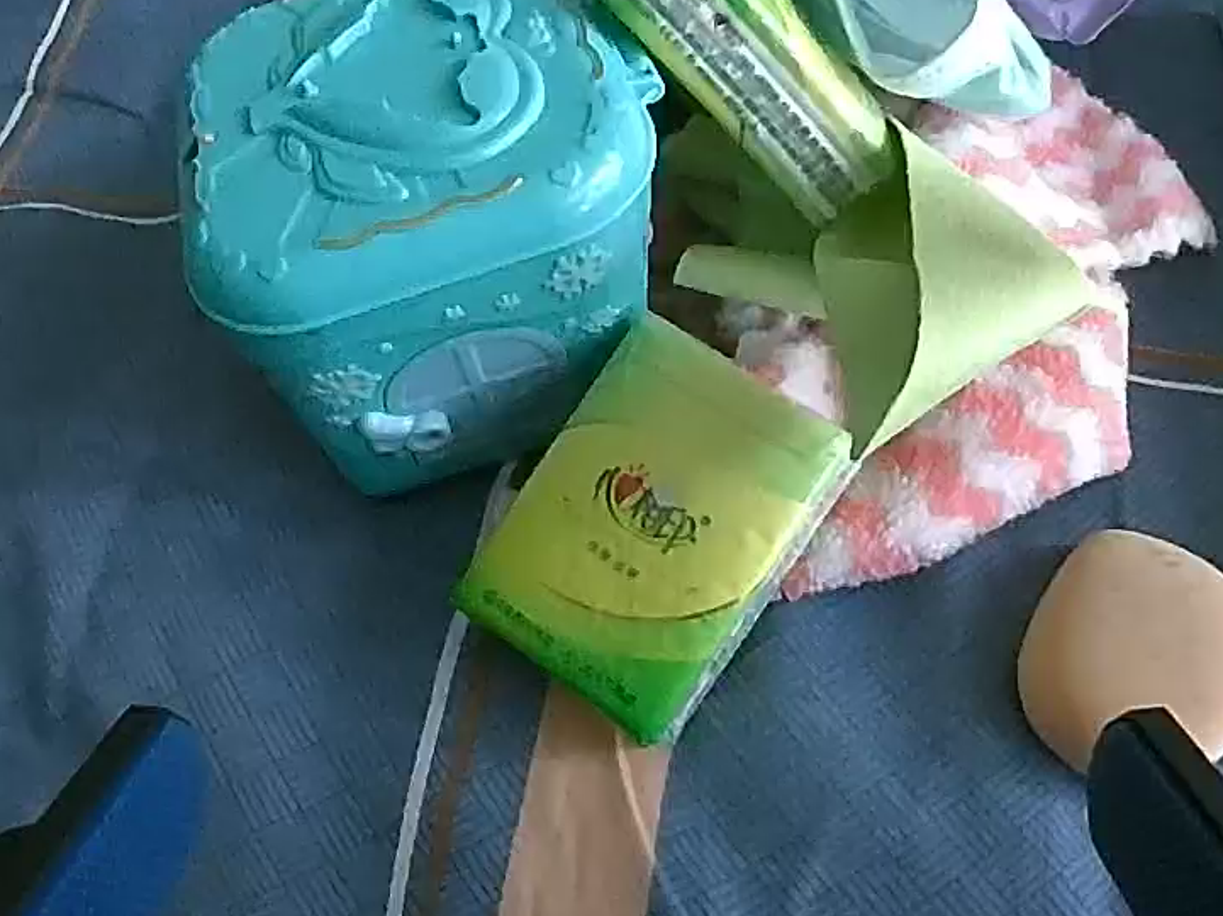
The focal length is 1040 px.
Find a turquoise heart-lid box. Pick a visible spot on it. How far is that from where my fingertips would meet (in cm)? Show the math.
Where the fingertips would meet: pixel (638, 691), depth ~ 13.1 cm
Turquoise heart-lid box: pixel (409, 192), depth ~ 15.5 cm
Forward = object depth - fingertip depth = 15.5 - 13.1 = 2.4 cm
Right of the fingertips ~ -3.5 cm
Down from the fingertips ~ -7.0 cm
Distance = sqrt(forward**2 + right**2 + down**2) = sqrt(2.4**2 + (-3.5)**2 + (-7.0)**2) = 8.2 cm
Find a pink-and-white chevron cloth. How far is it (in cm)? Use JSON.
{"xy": [1005, 441], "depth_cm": 18.8}
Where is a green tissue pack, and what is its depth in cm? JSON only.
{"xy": [657, 521], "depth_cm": 17.5}
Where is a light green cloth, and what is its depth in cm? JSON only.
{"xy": [959, 296], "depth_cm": 14.9}
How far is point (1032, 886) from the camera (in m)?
0.163
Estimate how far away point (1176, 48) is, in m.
0.272
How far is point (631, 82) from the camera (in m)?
0.172
